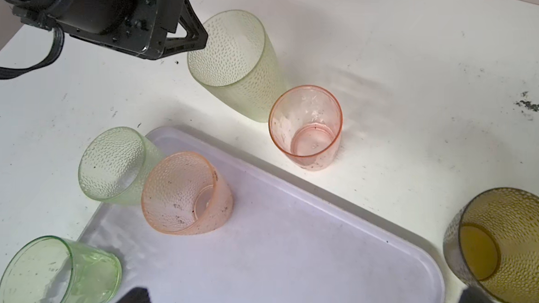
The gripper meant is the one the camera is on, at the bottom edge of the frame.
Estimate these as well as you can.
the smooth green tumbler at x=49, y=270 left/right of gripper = left
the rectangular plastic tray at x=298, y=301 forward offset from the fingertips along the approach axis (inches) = 6
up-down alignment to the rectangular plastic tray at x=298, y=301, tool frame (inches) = 8 down
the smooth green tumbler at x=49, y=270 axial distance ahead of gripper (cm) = 17
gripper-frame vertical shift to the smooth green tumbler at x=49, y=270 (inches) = 7 down
